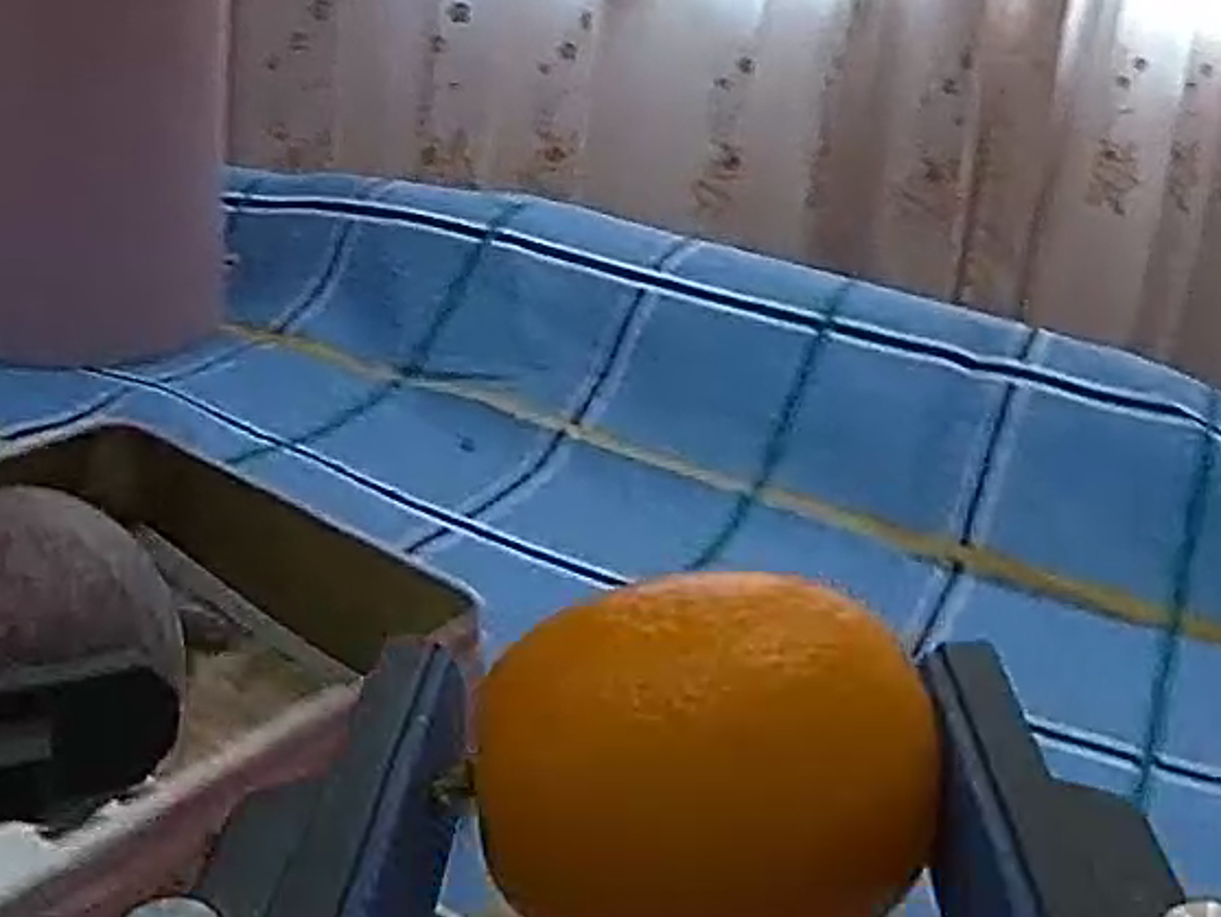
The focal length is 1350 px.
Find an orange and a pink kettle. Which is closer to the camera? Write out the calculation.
Orange: at (716, 751), depth ≈ 9.5 cm
Pink kettle: at (71, 217), depth ≈ 50.5 cm
Compare the depths: 9.5 < 50.5
Answer: orange
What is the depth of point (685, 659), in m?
0.10
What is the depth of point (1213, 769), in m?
0.35
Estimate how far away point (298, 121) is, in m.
1.17
